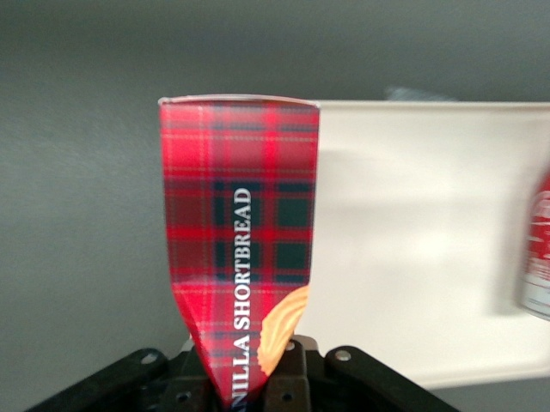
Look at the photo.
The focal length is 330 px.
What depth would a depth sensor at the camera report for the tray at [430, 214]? It's roughly 30.5cm from the lens.
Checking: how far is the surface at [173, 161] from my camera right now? It's 8.9cm away.
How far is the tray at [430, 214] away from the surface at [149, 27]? That's roughly 28.4cm.
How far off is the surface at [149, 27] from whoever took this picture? The surface at [149, 27] sits about 25.7cm away.
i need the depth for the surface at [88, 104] Somewhere near 25.8cm.
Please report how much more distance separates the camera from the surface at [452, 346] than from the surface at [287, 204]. Something like 23.0cm.
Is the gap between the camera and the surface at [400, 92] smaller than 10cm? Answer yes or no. no
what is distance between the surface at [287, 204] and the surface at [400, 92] I get 24.2cm.
